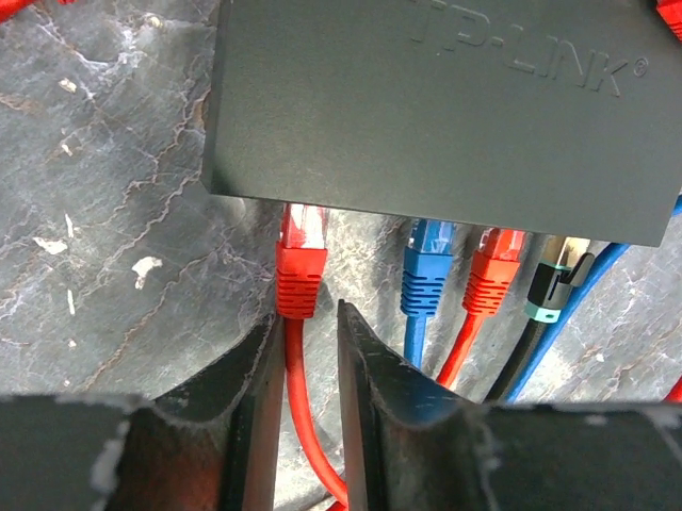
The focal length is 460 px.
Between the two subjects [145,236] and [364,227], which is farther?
[364,227]

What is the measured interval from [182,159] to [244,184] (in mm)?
29

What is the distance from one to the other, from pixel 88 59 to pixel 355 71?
67 millimetres

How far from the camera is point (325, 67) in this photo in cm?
10.9

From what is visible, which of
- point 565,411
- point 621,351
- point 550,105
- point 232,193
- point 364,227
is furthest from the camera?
point 621,351

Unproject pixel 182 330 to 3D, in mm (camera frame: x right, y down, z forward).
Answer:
(-50, 23, 141)

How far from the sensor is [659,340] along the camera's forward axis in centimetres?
22.8

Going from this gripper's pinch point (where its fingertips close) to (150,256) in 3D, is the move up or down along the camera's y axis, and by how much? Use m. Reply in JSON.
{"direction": "up", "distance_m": 0.019}

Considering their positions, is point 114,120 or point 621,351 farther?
point 621,351

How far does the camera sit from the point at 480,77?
12.3cm

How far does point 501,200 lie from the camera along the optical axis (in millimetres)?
138

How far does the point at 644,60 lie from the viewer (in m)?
0.14

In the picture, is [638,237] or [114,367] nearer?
[114,367]

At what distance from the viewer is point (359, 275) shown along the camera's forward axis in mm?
158

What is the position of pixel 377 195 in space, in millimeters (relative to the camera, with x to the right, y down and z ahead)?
(9, -16, 123)

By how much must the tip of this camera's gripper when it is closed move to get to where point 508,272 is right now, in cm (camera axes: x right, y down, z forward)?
(6.7, -1.3, 1.1)

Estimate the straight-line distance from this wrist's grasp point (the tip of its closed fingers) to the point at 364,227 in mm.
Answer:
34

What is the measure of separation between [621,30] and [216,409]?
14.7 cm

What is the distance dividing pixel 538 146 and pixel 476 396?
108 millimetres

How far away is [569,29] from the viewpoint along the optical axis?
129mm

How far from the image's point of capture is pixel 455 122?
12.5 centimetres

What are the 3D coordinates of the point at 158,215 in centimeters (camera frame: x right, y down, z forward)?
(-5.2, -1.1, 12.9)

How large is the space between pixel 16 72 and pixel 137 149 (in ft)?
0.11

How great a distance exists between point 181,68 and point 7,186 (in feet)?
0.18

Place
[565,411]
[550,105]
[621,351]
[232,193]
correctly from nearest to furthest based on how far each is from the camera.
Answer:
[565,411] < [232,193] < [550,105] < [621,351]

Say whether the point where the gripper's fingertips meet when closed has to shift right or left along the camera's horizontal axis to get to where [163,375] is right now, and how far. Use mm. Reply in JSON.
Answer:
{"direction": "left", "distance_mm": 46}

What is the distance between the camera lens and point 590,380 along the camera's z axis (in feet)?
0.72
